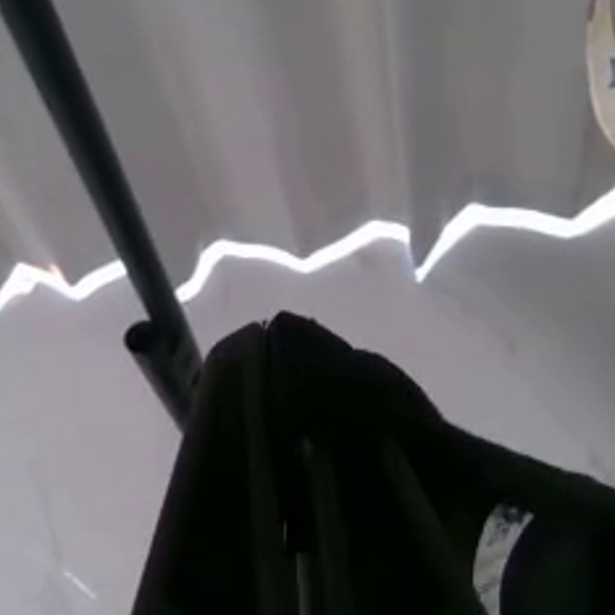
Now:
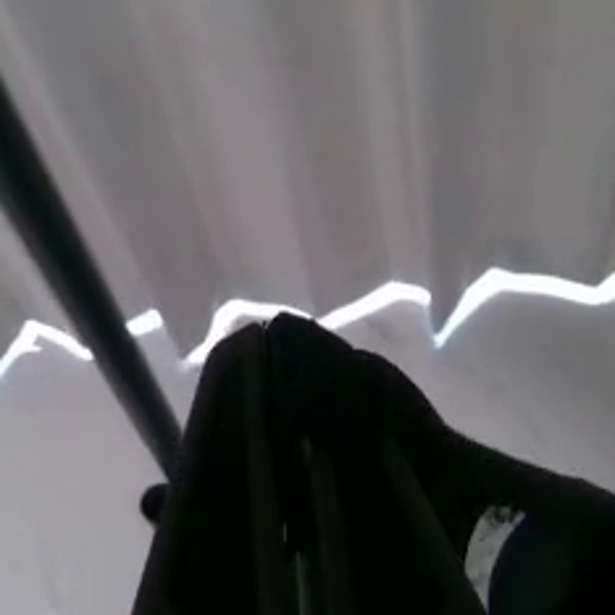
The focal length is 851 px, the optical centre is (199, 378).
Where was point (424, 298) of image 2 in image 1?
[404, 235]
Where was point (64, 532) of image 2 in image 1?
[57, 454]
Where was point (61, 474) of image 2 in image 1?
[54, 400]
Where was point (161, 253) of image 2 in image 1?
[149, 181]
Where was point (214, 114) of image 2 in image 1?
[199, 36]
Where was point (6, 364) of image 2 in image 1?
out of view
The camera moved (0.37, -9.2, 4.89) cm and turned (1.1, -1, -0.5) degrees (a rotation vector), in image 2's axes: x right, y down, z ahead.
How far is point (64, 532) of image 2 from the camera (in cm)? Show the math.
In image 1: (57, 454)
Lens distortion: small
With the camera's turn undone = (57, 454) rotated by (-1.1, 1, 0.5) degrees = (71, 469)
Parallax in y = 469 - 532 = -63 px
Pixels from centre = 469 - 378 = 91 px
Depth = (focal length × move down - pixels from centre × move ahead) / parallax = (851 × (-9.2) - 91 × 4.89) / (-63) = (-7829.2 - 444.99) / (-63) = -8274.19 / (-63) = 131.3 cm
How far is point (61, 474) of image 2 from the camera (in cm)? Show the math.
In image 1: (54, 400)
Lens distortion: small
With the camera's turn undone = (54, 400) rotated by (-1.1, 1, 0.5) degrees = (69, 415)
Parallax in y = 415 - 474 = -59 px
Pixels from centre = 415 - 378 = 37 px
Depth = (focal length × move down - pixels from centre × move ahead) / parallax = (851 × (-9.2) - 37 × 4.89) / (-59) = (-7829.2 - 180.93) / (-59) = -8010.13 / (-59) = 135.8 cm
